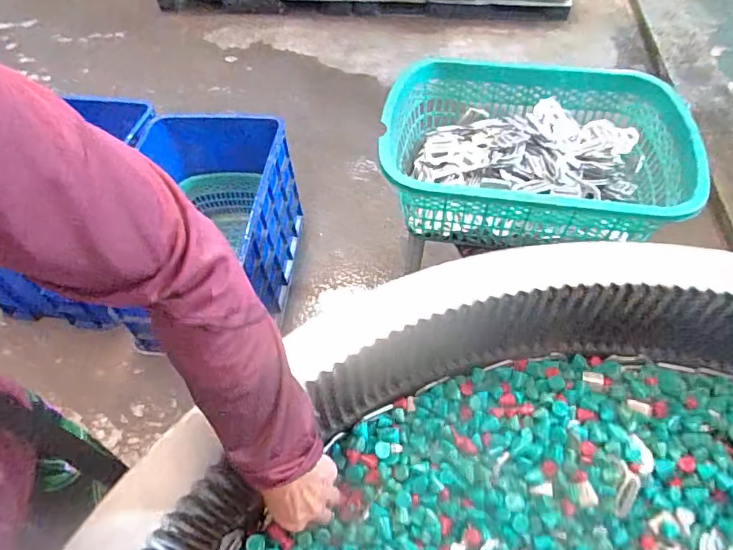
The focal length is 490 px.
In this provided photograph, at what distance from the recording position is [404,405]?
600mm

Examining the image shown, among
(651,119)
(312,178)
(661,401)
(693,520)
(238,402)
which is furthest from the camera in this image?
(312,178)

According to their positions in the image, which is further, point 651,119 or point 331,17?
point 331,17

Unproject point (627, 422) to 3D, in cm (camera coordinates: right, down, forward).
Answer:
(28.8, 16.3, 54.0)

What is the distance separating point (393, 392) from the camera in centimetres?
59.0

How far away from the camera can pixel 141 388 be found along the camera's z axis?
136.1cm

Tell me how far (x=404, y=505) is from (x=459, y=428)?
0.349ft

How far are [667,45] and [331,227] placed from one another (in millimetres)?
1647

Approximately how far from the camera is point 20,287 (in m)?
1.399

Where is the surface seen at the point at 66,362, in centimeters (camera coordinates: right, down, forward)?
(-86.3, 25.3, 141.2)

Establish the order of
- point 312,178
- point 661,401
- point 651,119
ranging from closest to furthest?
point 661,401 → point 651,119 → point 312,178

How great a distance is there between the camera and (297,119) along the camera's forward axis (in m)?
2.289

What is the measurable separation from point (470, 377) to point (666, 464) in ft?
0.733

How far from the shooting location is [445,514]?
1.669 ft

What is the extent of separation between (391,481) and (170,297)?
0.343m

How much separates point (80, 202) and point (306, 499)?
338 millimetres

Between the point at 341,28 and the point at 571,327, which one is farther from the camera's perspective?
the point at 341,28

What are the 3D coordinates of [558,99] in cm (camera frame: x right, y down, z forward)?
(33.3, -30.4, 84.8)

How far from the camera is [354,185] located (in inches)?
72.62

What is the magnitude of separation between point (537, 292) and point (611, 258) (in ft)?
0.294

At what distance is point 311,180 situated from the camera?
203.0cm

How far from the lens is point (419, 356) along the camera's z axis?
560 millimetres

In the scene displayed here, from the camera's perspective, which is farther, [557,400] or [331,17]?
[331,17]
